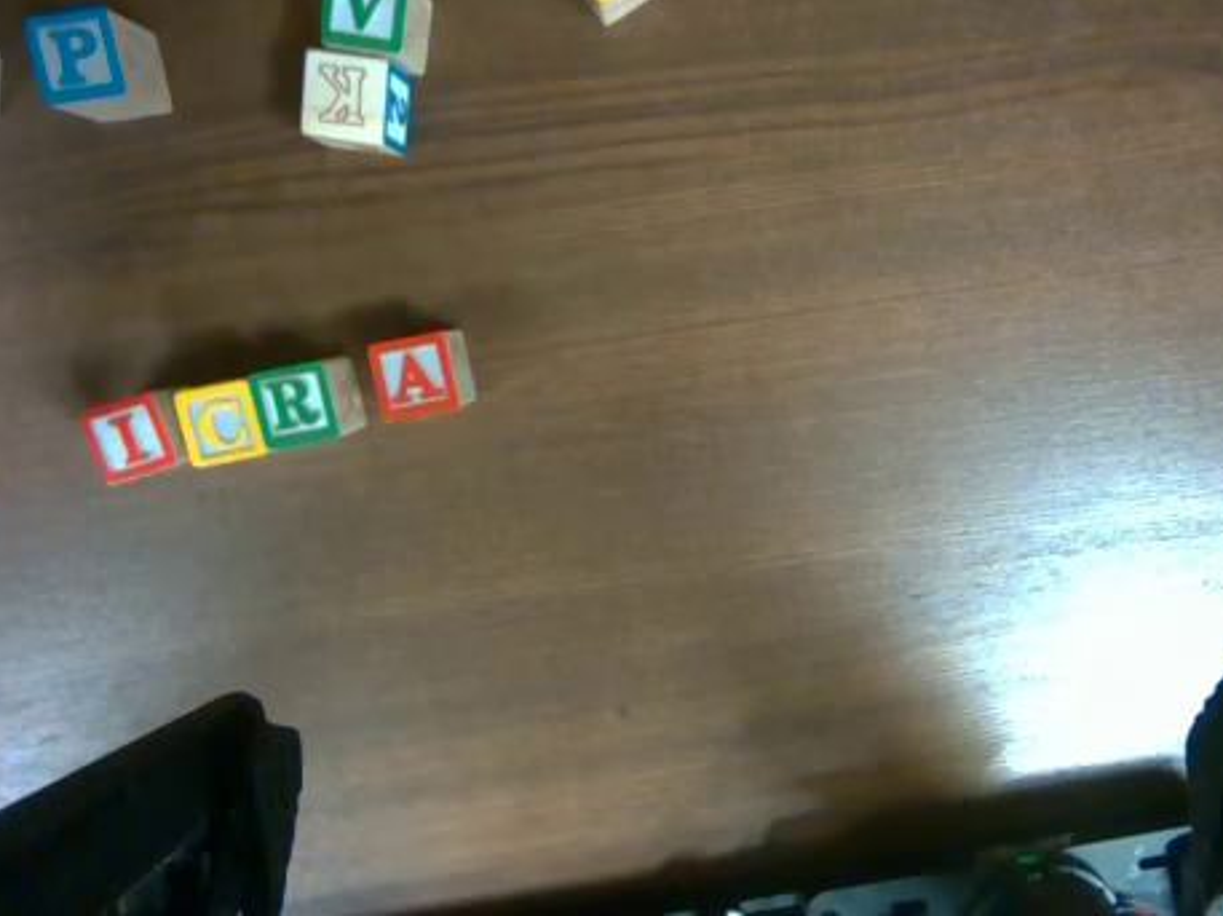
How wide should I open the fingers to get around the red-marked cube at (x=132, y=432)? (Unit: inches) about 1.2 inches
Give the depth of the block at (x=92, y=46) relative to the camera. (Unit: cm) about 31.0 centimeters
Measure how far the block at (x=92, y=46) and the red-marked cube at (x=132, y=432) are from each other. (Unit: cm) about 14.1 centimeters
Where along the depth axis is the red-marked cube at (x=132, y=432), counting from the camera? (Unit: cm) about 33.2 centimeters
